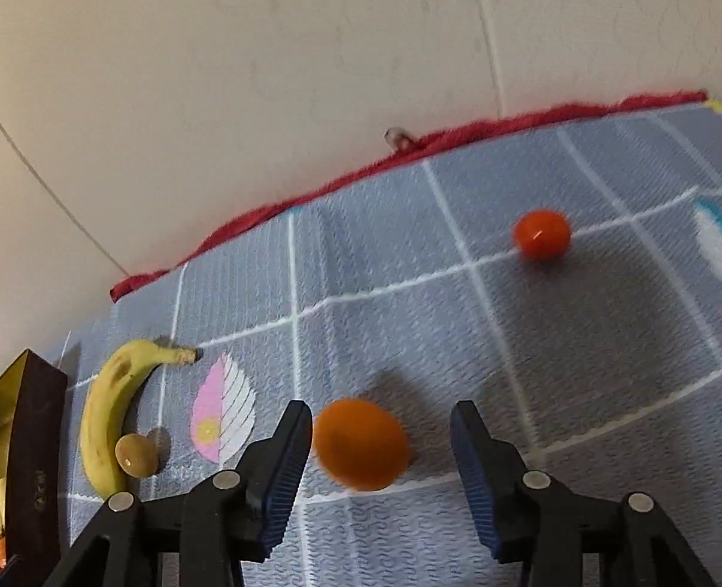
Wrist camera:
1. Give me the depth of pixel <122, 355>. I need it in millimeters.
219 mm.
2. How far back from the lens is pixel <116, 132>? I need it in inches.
8.9 in.
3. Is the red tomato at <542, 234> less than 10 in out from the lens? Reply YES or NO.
YES.
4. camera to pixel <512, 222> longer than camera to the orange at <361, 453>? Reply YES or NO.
YES.
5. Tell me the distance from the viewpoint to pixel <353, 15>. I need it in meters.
0.196 m.
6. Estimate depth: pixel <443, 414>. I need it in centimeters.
15.0 cm.
